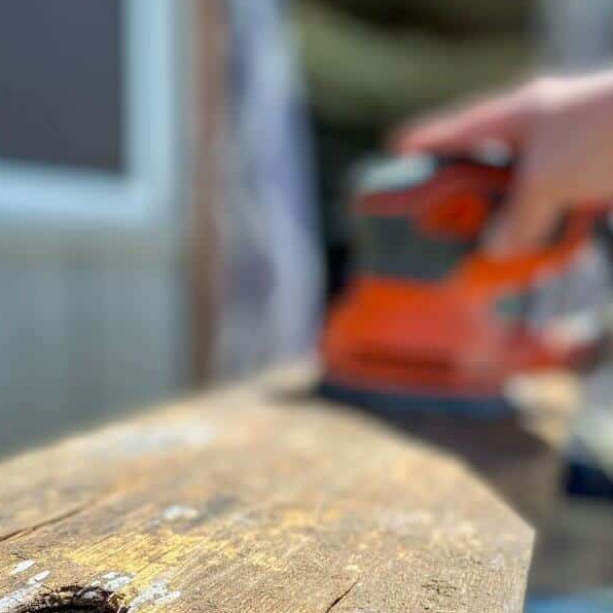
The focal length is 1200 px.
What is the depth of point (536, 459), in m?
0.59
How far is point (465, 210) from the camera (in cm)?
60.2
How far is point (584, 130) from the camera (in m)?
0.53
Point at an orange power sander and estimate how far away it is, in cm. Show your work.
Location: (439, 291)
Edges: (421, 408), (465, 156)
Apparent size = sqrt((465 - 421)**2 + (408 - 156)**2) = 256 px
Real size ~ 13.4 cm
Distance from the camera = focal length * real size / apparent size = 1200 * 13.4 / 256 = 62.8 cm
